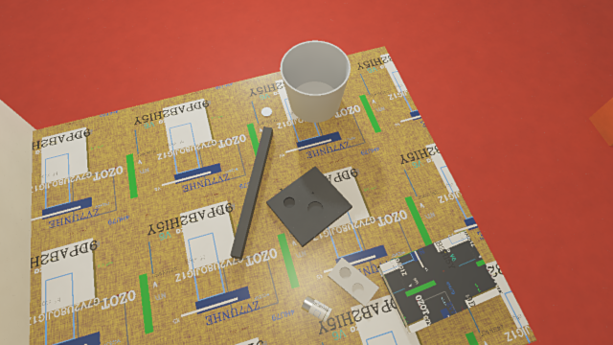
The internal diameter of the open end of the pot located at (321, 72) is 14.0 cm.
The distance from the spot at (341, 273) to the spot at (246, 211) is 22.1 cm.
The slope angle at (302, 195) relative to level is 0°.
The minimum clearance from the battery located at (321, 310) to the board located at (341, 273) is 4.2 cm.
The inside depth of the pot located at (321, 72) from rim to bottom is 11.6 cm.
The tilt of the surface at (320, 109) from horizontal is 83°.
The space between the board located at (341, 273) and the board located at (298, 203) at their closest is 6.5 cm.
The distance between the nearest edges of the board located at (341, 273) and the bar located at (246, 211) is 16.8 cm.
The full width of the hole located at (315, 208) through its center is 3.2 cm.
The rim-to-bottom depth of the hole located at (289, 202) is 0.7 cm.
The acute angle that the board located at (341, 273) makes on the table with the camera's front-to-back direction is 49°.
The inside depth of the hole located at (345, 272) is 0.8 cm.
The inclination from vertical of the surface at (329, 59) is 6°.
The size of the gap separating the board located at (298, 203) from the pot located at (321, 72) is 11.5 cm.
